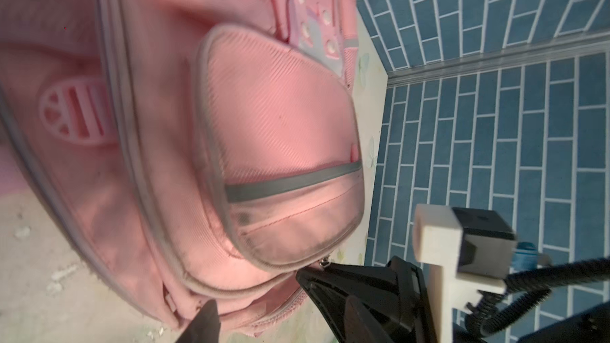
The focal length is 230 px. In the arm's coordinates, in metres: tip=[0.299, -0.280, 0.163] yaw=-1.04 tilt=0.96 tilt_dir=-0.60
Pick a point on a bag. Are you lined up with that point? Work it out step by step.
Bag: at (179, 126)
Spot straight below the gripper: (194, 261)
Error right in the image ~ 0.001 m
Error up in the image ~ 0.073 m
Image right, in the arm's axes = (cos(yaw), sin(yaw)) = (cos(-1.04), sin(-1.04)) = (0.506, -0.862)
Image up, in the arm's axes = (-sin(yaw), cos(yaw)) = (0.862, 0.506)
Move = error right * image right + error up * image up = 0.001 * (0.506, -0.862) + 0.073 * (0.862, 0.506) = (0.063, 0.036) m
New position = tip + move = (0.299, -0.280) + (0.063, 0.036) = (0.362, -0.244) m
Length of the move = sqrt(0.063**2 + 0.036**2) = 0.073 m
Lined up (within 0.02 m)? 0.073 >= 0.02, so no
